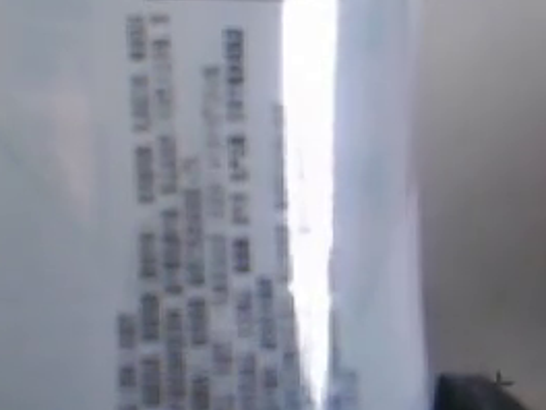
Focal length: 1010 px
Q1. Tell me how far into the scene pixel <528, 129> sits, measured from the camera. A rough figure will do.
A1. 36 centimeters

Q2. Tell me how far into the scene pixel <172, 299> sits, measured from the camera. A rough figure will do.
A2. 10 centimeters

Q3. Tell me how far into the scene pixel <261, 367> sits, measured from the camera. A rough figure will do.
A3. 10 centimeters

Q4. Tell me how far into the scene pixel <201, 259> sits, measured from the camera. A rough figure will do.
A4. 10 centimeters

